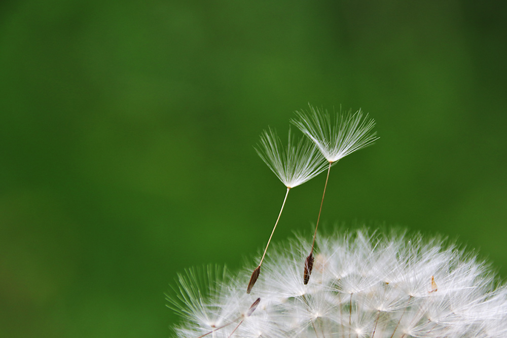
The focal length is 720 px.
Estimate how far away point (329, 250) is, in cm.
8.8
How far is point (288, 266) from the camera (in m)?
0.085
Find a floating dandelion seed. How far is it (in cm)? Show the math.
Pixel: (333, 147)
Opposite edges: (304, 282), (339, 115)
Apparent size = sqrt((339 - 304)^2 + (282 - 115)^2) = 171 px
Real size ≈ 1.8 cm
Depth = focal length * real size / apparent size = 720 * 1.8 / 171 = 7.6 cm
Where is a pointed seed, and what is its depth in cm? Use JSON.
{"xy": [308, 268], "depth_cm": 7.3}
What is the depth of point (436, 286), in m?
0.080
